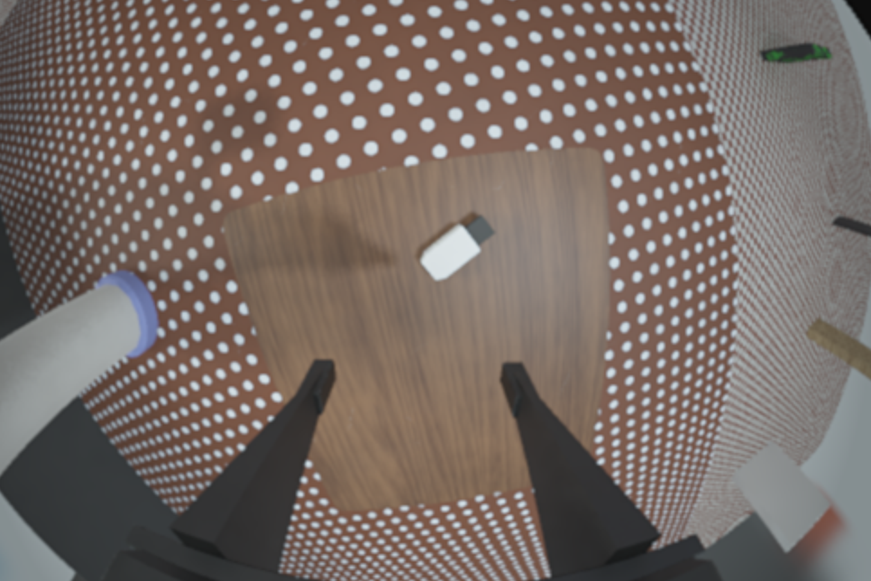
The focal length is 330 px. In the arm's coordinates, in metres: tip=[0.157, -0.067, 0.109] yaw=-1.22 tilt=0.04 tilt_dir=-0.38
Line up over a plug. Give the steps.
Plug: at (457, 248)
Spot straight below the gripper: (415, 283)
Gap right in the image ≈ 0.029 m
Gap up in the image ≈ 0.031 m
Image right, in the arm's axes = (cos(yaw), sin(yaw)) = (cos(-1.22), sin(-1.22)) = (0.344, -0.939)
Image up, in the arm's axes = (-sin(yaw), cos(yaw)) = (0.939, 0.344)
Move = gap right · image right + gap up · image up = 0.029 · (0.344, -0.939) + 0.031 · (0.939, 0.344) = (0.039, -0.017) m
Target = tip + move = (0.157, -0.067) + (0.039, -0.017) = (0.196, -0.084) m
Length of the move = √(0.039² + (-0.017)²) = 0.043 m
Already lined up (within 0.02 m)? 0.043 ≥ 0.02, so no
